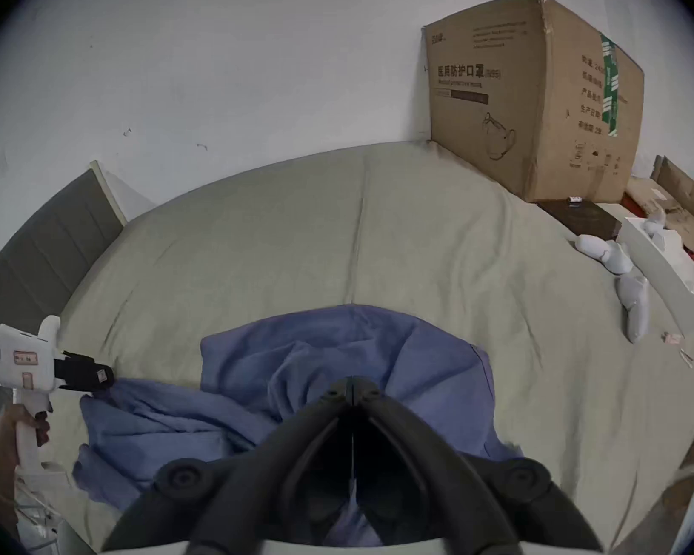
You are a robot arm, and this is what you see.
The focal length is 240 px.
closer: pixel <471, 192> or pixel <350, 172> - pixel <471, 192>
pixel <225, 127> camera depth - 73 cm
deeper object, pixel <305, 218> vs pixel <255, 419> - pixel <305, 218>
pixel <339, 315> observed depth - 28 cm
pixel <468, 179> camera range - 53 cm
